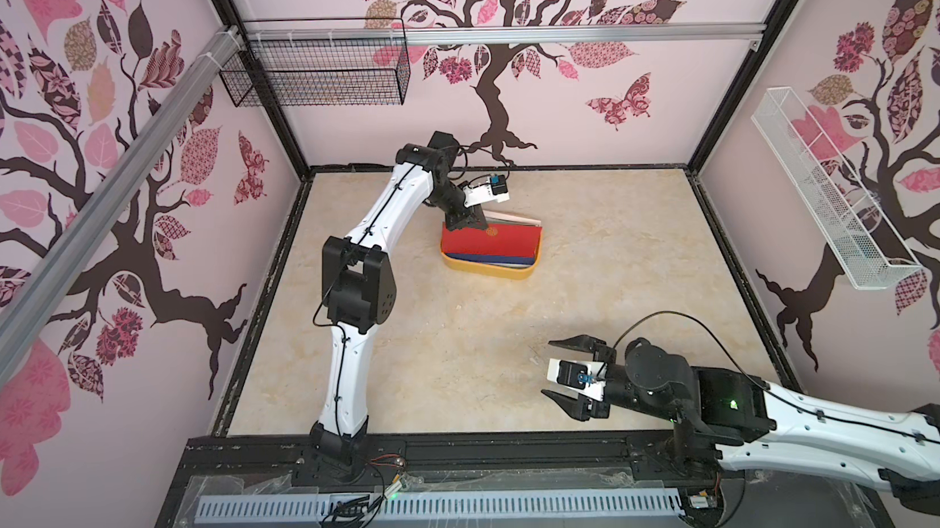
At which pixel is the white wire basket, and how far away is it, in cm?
(851, 227), 76.0 cm
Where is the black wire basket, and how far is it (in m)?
(254, 76), 1.001 m
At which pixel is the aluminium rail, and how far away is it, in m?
(34, 308), 0.486 m
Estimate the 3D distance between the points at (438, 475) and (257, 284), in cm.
64.1
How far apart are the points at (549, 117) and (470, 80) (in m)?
0.250
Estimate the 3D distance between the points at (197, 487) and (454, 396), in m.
0.475
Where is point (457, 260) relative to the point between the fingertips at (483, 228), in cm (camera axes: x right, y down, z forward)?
-6.2, 8.0, 5.9
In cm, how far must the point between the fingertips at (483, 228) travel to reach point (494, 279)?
15.3
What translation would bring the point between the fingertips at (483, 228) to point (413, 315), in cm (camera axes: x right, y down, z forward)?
-16.2, 20.4, 3.9
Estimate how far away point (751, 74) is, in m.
1.007
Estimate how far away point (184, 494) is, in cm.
72.5
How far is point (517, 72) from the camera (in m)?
1.064
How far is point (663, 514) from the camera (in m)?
0.708
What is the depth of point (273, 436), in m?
0.804
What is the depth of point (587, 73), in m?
1.055
